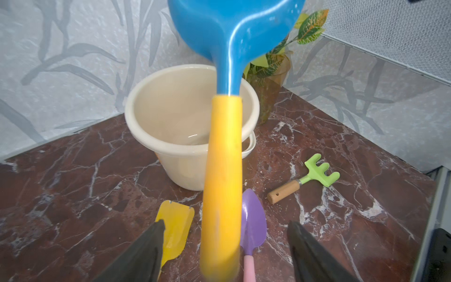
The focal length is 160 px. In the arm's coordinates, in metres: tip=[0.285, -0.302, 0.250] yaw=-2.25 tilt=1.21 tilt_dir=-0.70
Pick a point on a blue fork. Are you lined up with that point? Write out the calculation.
Blue fork: pixel (223, 170)
Spot straight below the gripper: (224, 229)
Gap right in the image ≈ -0.003 m
Gap up in the image ≈ 0.017 m
Image right, in the arm's axes = (cos(yaw), sin(yaw)) = (cos(-2.25), sin(-2.25)) = (-0.628, -0.778)
Image up, in the arm's axes = (-sin(yaw), cos(yaw)) = (0.778, -0.628)
Move = gap right × image right + gap up × image up = -0.003 × (-0.628, -0.778) + 0.017 × (0.778, -0.628) = (0.015, -0.008) m
New position = tip + move = (0.285, -0.302) + (0.015, -0.008) = (0.300, -0.310) m
Length of the move = √(0.015² + (-0.008)²) = 0.017 m
Lined up (within 0.02 m)? 0.017 < 0.02, so yes
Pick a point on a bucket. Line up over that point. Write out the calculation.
Bucket: pixel (180, 168)
Spot straight below the gripper: (224, 229)
Gap right in the image ≈ -0.065 m
Gap up in the image ≈ 0.115 m
Image right, in the arm's axes = (cos(yaw), sin(yaw)) = (cos(-2.25), sin(-2.25)) = (-0.628, -0.778)
Image up, in the arm's axes = (-sin(yaw), cos(yaw)) = (0.778, -0.628)
Move = gap right × image right + gap up × image up = -0.065 × (-0.628, -0.778) + 0.115 × (0.778, -0.628) = (0.130, -0.022) m
New position = tip + move = (0.285, -0.302) + (0.130, -0.022) = (0.415, -0.324) m
Length of the move = √(0.130² + (-0.022)²) = 0.132 m
Lined up before the move (within 0.02 m)? 0.132 ≥ 0.02, so no
